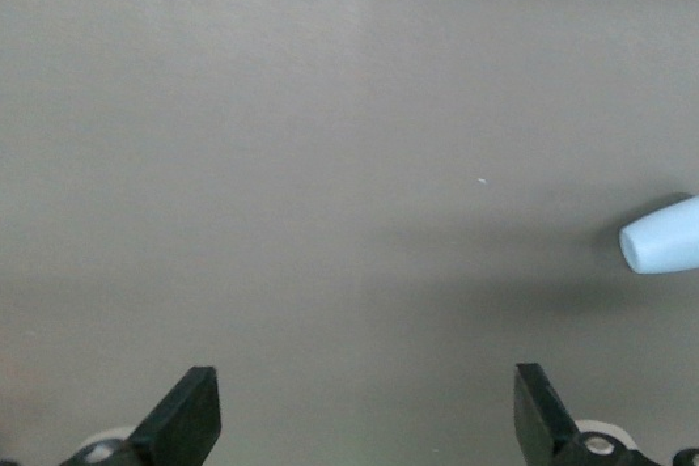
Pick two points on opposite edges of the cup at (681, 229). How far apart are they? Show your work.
True span ≈ 7.1 cm
Opposite edges: (675, 203), (691, 269)
Span in pixels = sqrt((691 - 675)^2 + (269 - 203)^2) = 68 px
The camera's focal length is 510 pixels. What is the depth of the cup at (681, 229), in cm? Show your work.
Distance = focal length * true span / span in pixels = 510 * 7.1 / 68 = 53.2 cm
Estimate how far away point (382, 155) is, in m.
0.553
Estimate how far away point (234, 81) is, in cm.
52.9
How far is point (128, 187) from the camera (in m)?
0.549
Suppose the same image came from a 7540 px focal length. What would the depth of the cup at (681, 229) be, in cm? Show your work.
Distance = focal length * true span / span in pixels = 7540 * 7.1 / 68 = 787.3 cm
